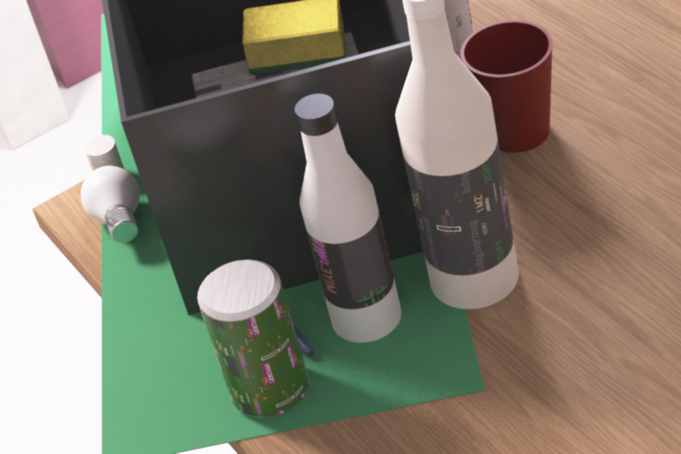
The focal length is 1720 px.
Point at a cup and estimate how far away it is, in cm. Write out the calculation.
Position in the image: (517, 90)
Opposite edges: (495, 23), (545, 139)
Size in pixels = sqrt((545 - 495)**2 + (139 - 23)**2) = 126 px
Actual size ~ 11.6 cm
Depth = focal length * actual size / size in pixels = 1720 * 11.6 / 126 = 158.3 cm
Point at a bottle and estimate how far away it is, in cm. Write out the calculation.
Position in the image: (454, 168)
Opposite edges: (404, 160), (498, 144)
Size in pixels = sqrt((498 - 404)**2 + (160 - 144)**2) = 95 px
Actual size ~ 7.5 cm
Depth = focal length * actual size / size in pixels = 1720 * 7.5 / 95 = 135.8 cm
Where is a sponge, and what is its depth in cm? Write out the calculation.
Position in the image: (293, 35)
Opposite edges: (242, 42), (343, 28)
Size in pixels = sqrt((343 - 242)**2 + (42 - 28)**2) = 102 px
Actual size ~ 9.7 cm
Depth = focal length * actual size / size in pixels = 1720 * 9.7 / 102 = 163.6 cm
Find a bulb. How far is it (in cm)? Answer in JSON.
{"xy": [112, 201], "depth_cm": 156.6}
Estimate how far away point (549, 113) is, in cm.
157.0
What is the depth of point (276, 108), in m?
1.373
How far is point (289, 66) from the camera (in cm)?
165.3
